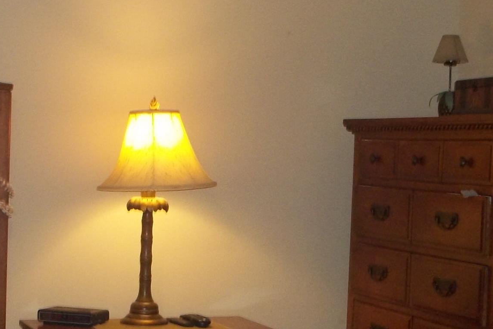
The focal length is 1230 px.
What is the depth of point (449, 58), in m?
4.06
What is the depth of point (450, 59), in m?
4.06
